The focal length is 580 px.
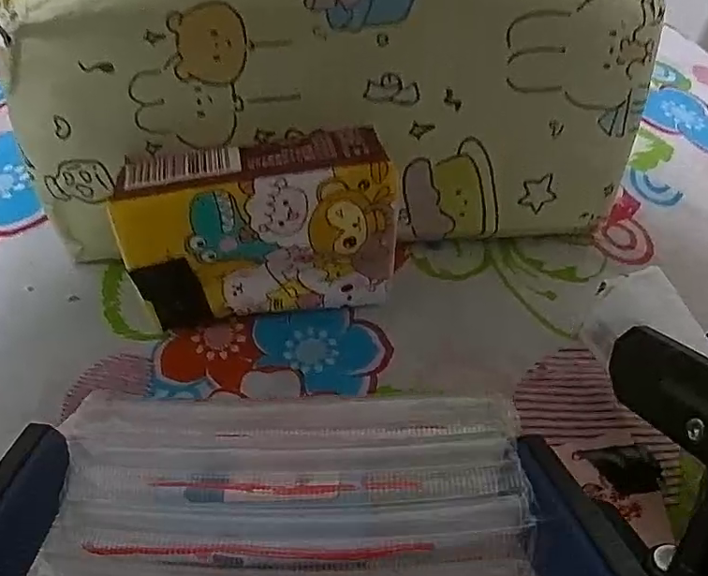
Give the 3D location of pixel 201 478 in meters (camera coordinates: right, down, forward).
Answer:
(-0.029, 0.037, 0.104)

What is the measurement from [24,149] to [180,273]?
6.1 centimetres

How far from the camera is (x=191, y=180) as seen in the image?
5.32 inches

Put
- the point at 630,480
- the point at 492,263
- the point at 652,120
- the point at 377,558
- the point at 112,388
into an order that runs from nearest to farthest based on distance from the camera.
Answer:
the point at 377,558 < the point at 630,480 < the point at 112,388 < the point at 492,263 < the point at 652,120

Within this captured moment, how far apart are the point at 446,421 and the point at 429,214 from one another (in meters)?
0.088

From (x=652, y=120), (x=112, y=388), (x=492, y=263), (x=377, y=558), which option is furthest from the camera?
(x=652, y=120)

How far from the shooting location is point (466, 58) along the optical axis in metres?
0.146

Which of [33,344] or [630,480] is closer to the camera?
[630,480]

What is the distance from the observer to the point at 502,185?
17.9 centimetres

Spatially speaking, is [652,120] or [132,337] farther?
[652,120]

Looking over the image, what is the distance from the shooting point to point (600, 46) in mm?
145

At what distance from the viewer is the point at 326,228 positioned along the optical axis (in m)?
0.148

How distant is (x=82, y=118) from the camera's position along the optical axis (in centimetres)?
13.7

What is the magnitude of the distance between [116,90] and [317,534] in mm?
117

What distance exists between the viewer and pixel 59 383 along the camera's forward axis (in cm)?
15.1

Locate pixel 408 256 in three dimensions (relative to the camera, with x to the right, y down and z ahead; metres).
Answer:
(0.018, -0.011, 0.193)

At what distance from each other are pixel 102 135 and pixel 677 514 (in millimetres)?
184

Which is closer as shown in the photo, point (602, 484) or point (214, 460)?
point (214, 460)

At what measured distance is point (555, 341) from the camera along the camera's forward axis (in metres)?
0.171

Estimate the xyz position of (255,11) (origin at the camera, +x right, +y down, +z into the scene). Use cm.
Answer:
(-2.2, -6.7, 12.6)

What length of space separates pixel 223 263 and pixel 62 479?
2.82 inches

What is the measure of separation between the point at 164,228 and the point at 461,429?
8.5 centimetres

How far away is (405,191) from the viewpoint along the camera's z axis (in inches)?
6.94
